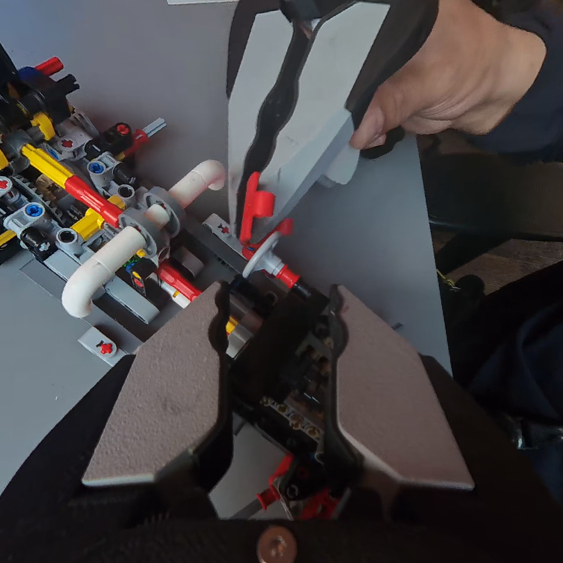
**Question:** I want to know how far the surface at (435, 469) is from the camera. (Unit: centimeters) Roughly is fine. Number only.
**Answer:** 6

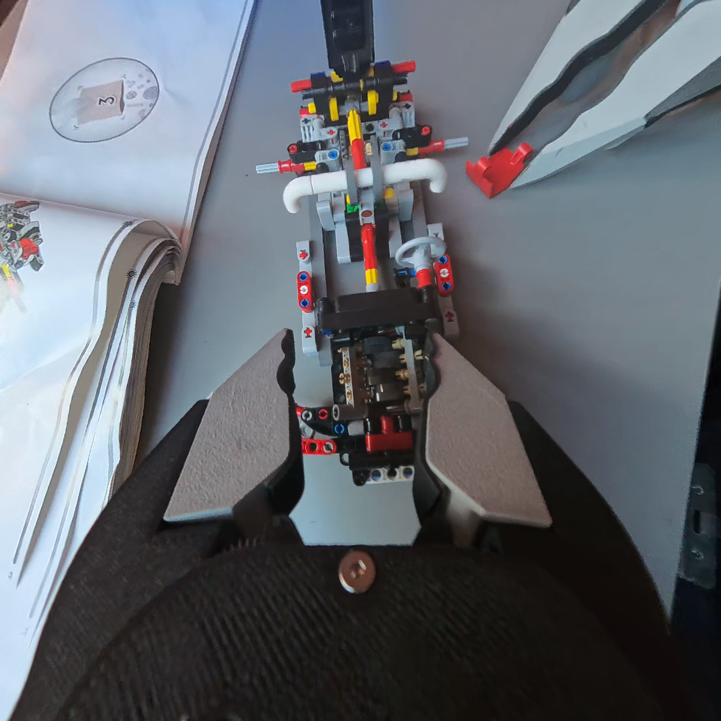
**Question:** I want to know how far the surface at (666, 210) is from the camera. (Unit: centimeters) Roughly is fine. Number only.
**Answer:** 19

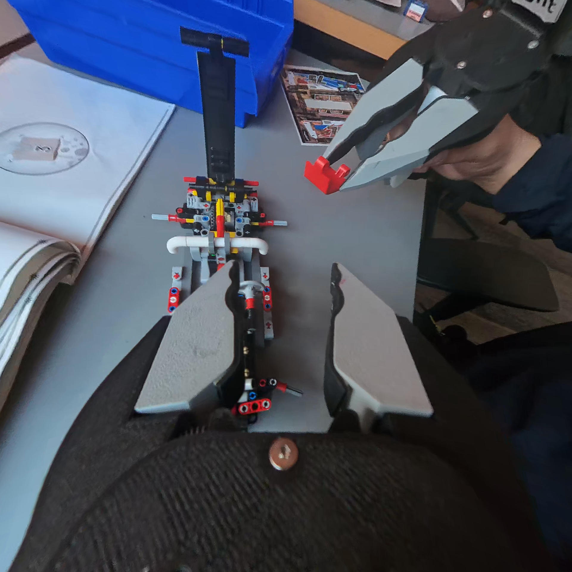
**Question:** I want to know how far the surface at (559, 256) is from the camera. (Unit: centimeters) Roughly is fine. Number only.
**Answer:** 141

